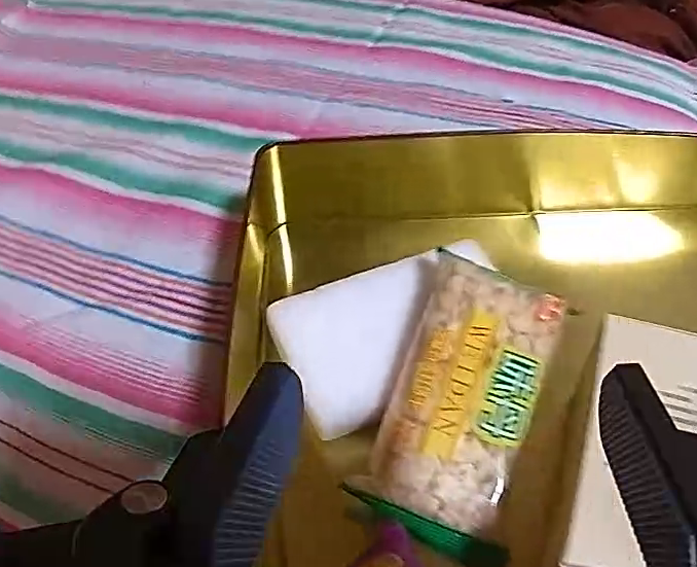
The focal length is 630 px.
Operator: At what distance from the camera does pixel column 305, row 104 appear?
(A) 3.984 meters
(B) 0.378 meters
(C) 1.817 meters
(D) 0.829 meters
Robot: (B) 0.378 meters
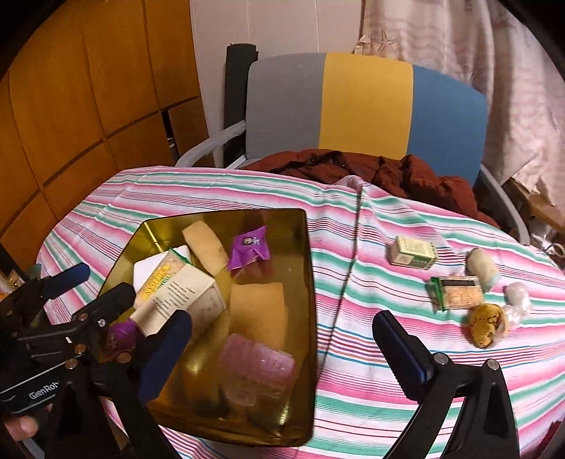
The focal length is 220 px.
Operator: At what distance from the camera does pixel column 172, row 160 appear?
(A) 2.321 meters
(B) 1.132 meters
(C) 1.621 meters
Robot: (B) 1.132 meters
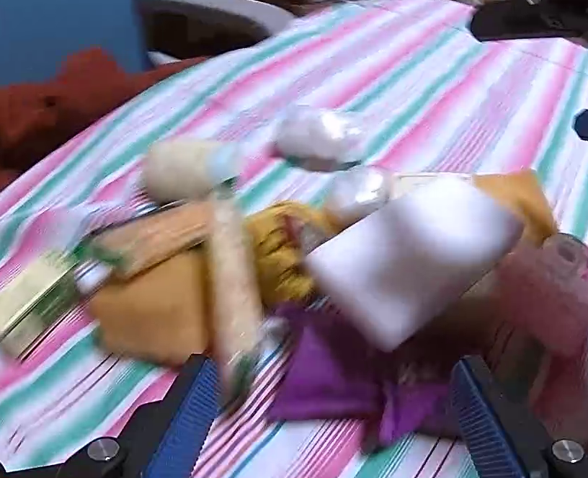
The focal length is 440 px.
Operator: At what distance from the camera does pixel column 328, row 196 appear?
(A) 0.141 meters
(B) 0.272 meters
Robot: (B) 0.272 meters
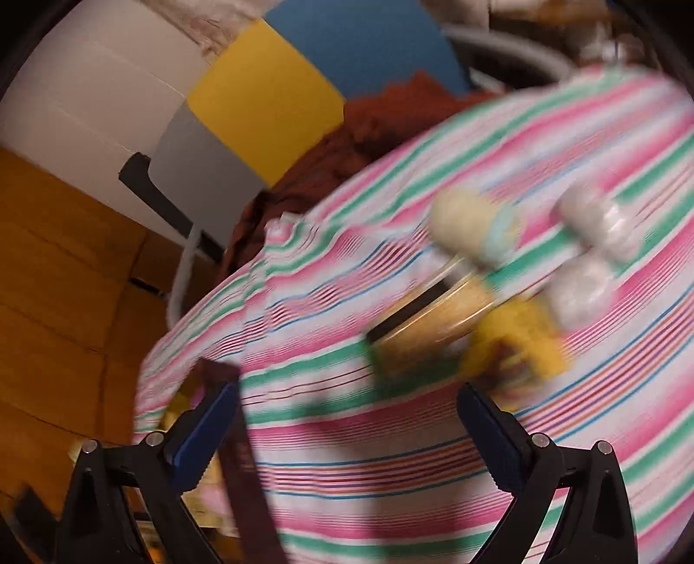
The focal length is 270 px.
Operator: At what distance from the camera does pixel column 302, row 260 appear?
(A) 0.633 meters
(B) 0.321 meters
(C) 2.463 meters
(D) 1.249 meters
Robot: (B) 0.321 meters
